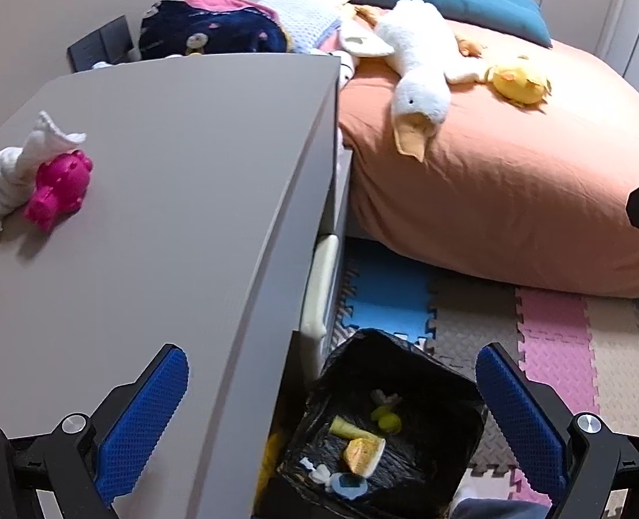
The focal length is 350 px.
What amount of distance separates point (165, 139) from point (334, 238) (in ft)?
1.25

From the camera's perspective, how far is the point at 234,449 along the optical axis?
0.590 ft

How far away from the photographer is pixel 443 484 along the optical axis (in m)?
0.61

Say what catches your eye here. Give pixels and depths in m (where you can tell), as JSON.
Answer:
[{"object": "black bag", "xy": [453, 397], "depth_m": 0.684}, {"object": "yellow chick", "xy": [518, 83], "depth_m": 0.839}, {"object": "orange bed", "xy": [532, 166], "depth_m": 0.732}, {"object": "plush goose", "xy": [419, 62], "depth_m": 0.805}, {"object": "white cloth", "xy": [9, 173]}, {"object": "yellow snack bag", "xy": [361, 453], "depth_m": 0.725}]

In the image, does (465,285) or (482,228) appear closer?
(482,228)

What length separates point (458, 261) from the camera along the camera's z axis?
963 millimetres

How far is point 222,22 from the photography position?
520 millimetres

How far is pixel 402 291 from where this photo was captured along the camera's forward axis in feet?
3.40

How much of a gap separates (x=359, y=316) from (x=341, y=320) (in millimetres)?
53

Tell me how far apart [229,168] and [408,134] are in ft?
1.85

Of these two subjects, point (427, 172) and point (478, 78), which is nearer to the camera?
point (427, 172)

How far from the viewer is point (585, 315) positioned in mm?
942

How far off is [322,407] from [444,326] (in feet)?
1.42

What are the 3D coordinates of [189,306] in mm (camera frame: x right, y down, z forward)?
(-68, 25, 177)

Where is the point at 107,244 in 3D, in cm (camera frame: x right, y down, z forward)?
(-13.9, -0.9, 20.2)

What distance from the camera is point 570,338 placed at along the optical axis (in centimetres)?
90.2

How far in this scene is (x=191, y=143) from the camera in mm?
263

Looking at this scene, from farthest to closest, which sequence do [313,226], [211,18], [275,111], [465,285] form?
[465,285]
[211,18]
[313,226]
[275,111]
